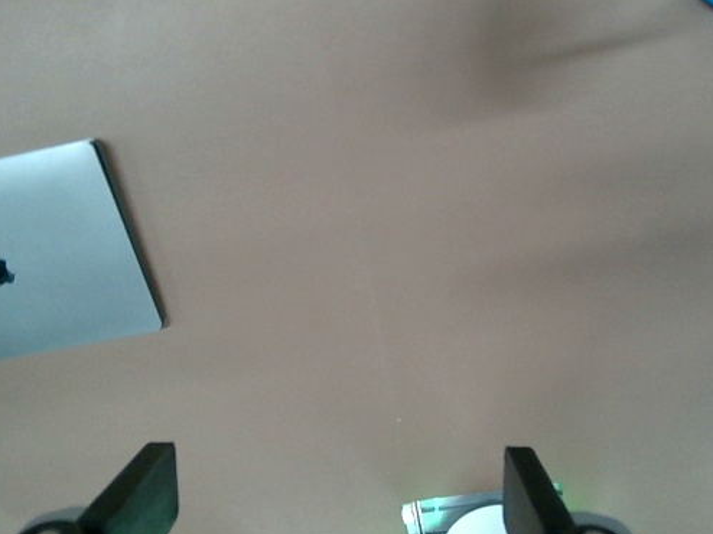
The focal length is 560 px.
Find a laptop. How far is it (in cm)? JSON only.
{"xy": [29, 267], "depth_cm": 58.7}
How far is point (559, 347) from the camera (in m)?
0.62
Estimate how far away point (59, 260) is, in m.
0.58
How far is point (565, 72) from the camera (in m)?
0.53
